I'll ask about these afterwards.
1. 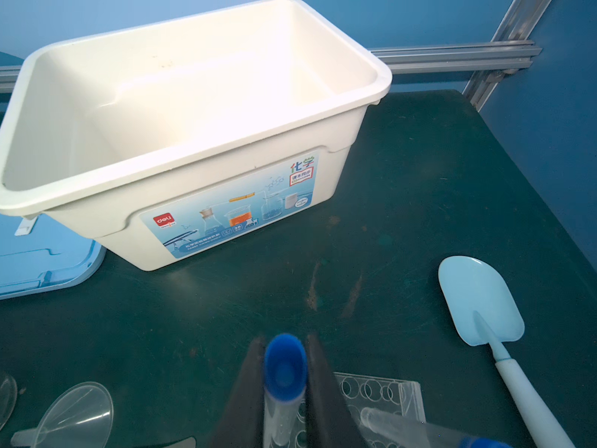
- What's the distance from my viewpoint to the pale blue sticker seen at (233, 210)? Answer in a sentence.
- Relative to the camera, the pale blue sticker seen at (233, 210) sits at a depth of 26.7 cm.
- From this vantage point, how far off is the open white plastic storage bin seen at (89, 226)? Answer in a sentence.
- The open white plastic storage bin seen at (89, 226) appears at a camera distance of 19.4 cm.
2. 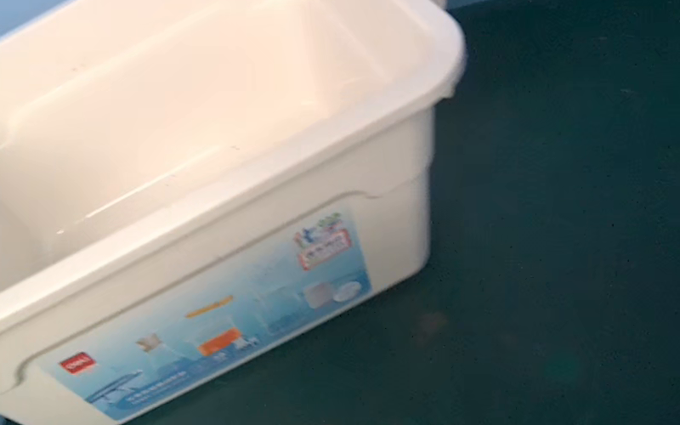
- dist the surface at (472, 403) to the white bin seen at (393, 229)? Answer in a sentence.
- The distance separating the surface at (472, 403) and the white bin seen at (393, 229) is roughly 10.0 cm.
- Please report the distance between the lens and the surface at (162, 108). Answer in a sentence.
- By my estimate, the surface at (162, 108) is 43.7 cm from the camera.
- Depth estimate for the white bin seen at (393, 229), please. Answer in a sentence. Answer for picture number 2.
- From where the picture was taken, the white bin seen at (393, 229) is about 33.9 cm away.
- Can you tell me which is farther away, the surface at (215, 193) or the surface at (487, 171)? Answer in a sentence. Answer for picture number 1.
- Between the surface at (215, 193) and the surface at (487, 171), the object deeper in the scene is the surface at (487, 171).
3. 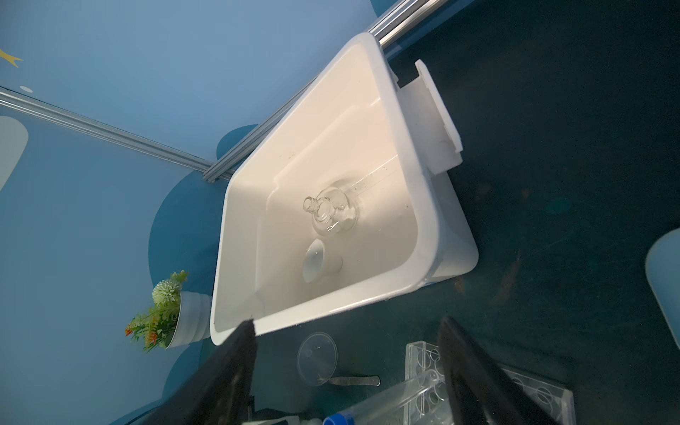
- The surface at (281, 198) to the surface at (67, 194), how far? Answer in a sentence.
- Between the surface at (281, 198) and the surface at (67, 194), the distance is 64.1 cm.
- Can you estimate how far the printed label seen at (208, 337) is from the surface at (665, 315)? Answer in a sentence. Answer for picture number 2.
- Going straight from the surface at (665, 315) to the printed label seen at (208, 337) covers 24.8 cm.
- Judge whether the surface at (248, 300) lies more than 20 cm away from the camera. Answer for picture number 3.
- Yes.
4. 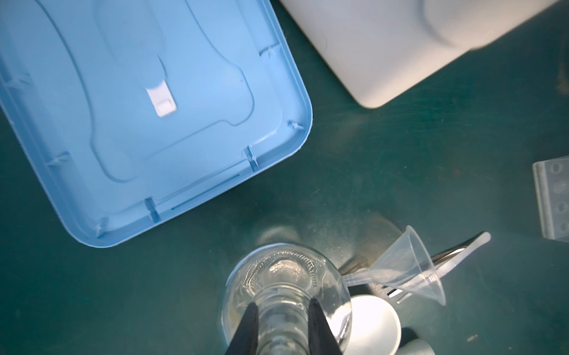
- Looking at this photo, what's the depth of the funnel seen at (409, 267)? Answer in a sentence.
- The distance between the lens and the funnel seen at (409, 267) is 16.3 cm.
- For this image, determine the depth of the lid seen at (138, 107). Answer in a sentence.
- The lid seen at (138, 107) is at a depth of 18.4 cm.
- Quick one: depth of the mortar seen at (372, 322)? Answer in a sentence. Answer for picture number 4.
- The mortar seen at (372, 322) is at a depth of 18.8 cm.
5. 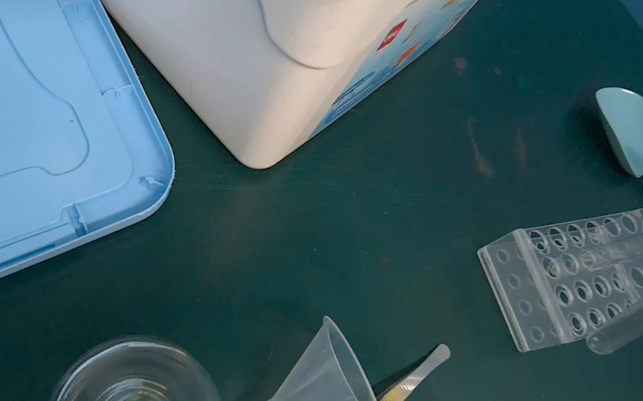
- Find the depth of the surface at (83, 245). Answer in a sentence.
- The surface at (83, 245) has a depth from the camera of 21.0 cm.
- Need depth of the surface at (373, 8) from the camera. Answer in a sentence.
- The surface at (373, 8) sits 17.8 cm from the camera.
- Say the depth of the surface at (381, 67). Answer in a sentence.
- The surface at (381, 67) has a depth from the camera of 28.1 cm.
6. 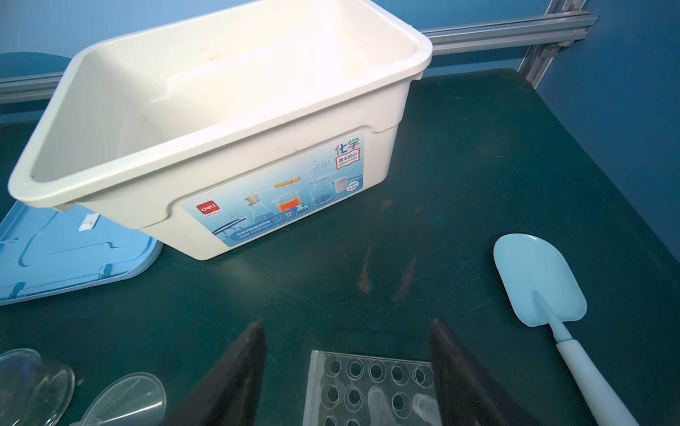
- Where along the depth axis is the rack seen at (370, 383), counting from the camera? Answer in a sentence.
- Measured from the camera, the rack seen at (370, 383) is 21.7 cm away.
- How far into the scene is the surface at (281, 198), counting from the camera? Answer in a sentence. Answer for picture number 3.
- The camera sees the surface at (281, 198) at a depth of 46.6 cm.
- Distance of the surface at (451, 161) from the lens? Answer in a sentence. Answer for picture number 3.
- The surface at (451, 161) is at a depth of 17.4 cm.
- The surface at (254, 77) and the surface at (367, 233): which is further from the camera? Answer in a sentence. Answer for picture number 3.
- Between the surface at (254, 77) and the surface at (367, 233), the more distant from the lens is the surface at (254, 77).
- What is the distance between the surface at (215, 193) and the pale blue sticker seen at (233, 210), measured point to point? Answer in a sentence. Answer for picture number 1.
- Between the surface at (215, 193) and the pale blue sticker seen at (233, 210), the distance is 3.8 cm.
